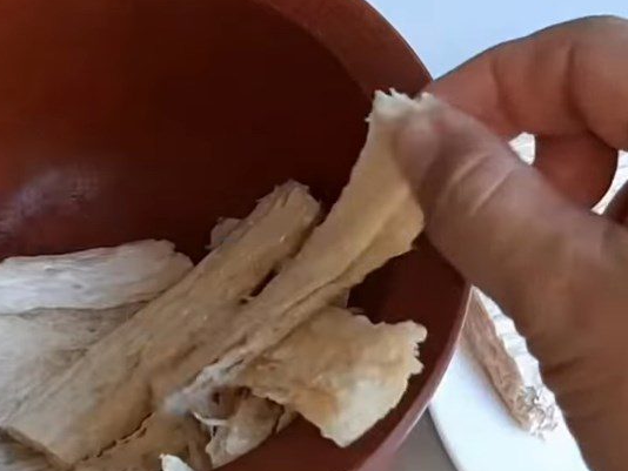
Input: How far does the camera sit from the dried tofu skin piece at pixel (162, 335), in centimeters?
Output: 54.2cm.
Input: Judging by the image, how wide do you think the dried tofu skin piece at pixel (162, 335) is, in centimeters?
Output: 2.4cm.
Input: How long is the dried tofu skin piece at pixel (162, 335) in reality, in centimeters?
Output: 11.2cm.
